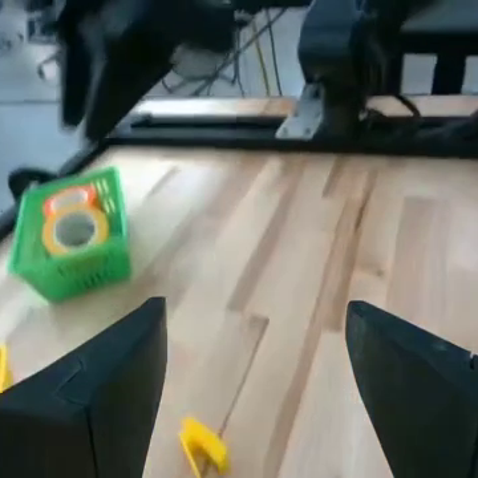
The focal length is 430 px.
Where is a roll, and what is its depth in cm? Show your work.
Position in the image: (77, 225)
Edge pixels: (43, 237), (107, 218)
Span in the image = sqrt((107 - 43)^2 + (237 - 218)^2) = 67 px
Actual span: about 6.3 cm
Distance = focal length * actual span / span in the image = 430 * 6.3 / 67 = 40.4 cm
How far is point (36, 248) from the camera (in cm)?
44.5
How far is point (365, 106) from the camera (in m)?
0.514
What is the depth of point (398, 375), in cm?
8.0
